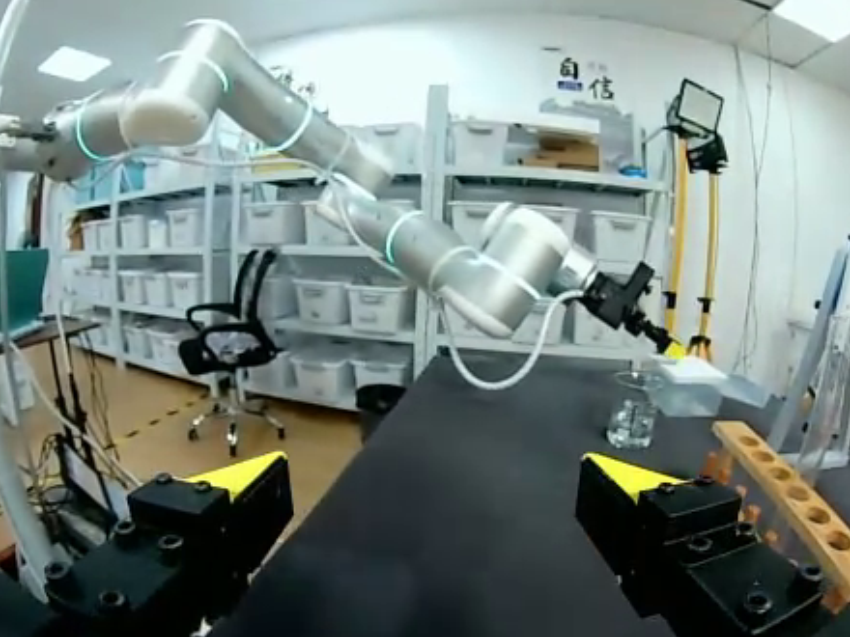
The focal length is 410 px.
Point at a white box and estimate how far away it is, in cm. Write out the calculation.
Location: (379, 307)
Edges: (350, 309), (410, 309)
Span in pixels = 410 - 350 = 60 px
True span ≈ 29.9 cm
Distance = focal length * true span / span in pixels = 410 * 29.9 / 60 = 204.3 cm
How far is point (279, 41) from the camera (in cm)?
245.3
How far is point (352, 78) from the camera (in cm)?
239.4
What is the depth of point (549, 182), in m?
2.03
